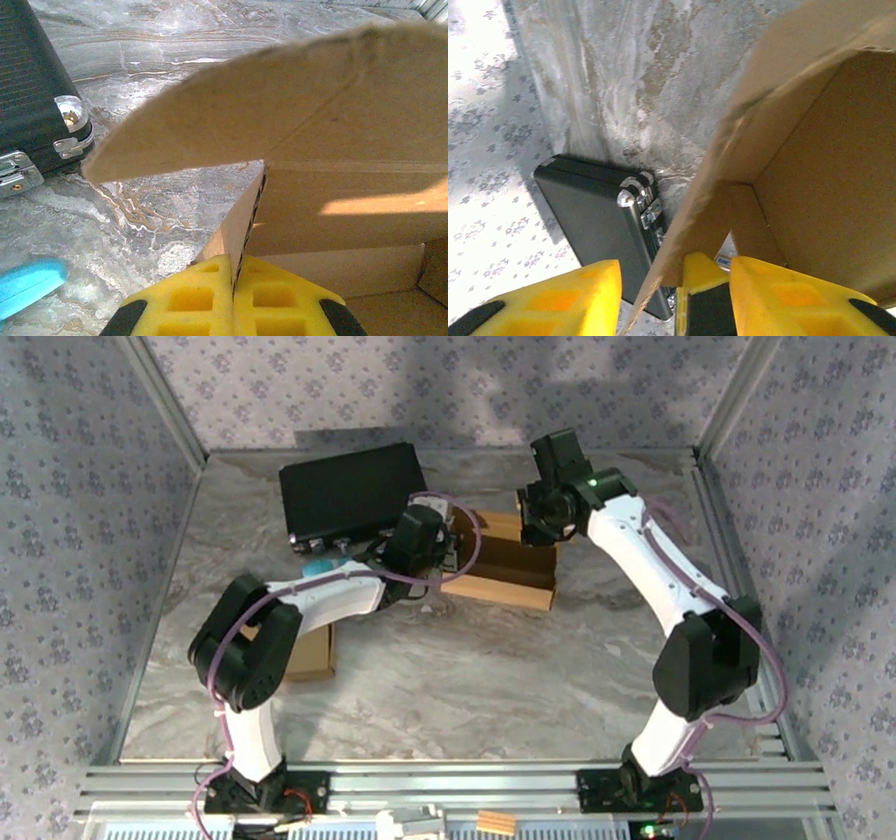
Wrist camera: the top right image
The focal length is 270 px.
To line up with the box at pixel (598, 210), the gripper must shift left.
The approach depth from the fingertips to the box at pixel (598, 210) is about 10 inches.
